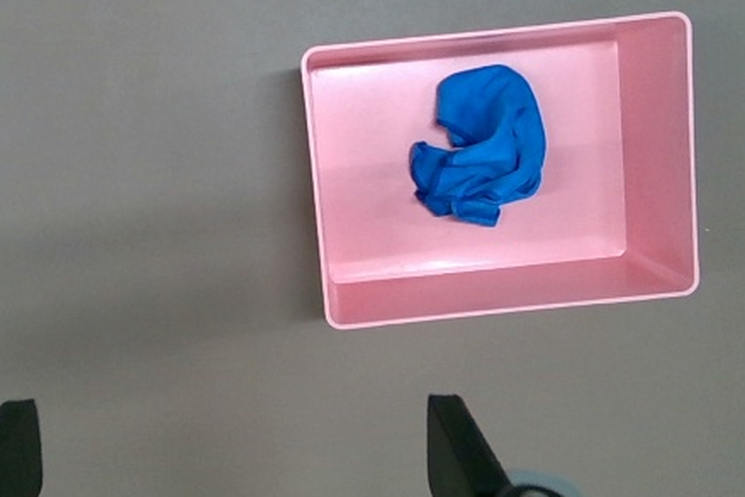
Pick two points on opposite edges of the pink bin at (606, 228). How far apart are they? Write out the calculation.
Actual size: about 33.1 cm
Edges: (315, 189), (693, 152)
Size in pixels = sqrt((693 - 315)^2 + (189 - 152)^2) = 380 px
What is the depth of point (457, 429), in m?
0.13
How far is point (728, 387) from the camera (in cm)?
66.4
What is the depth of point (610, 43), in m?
0.62
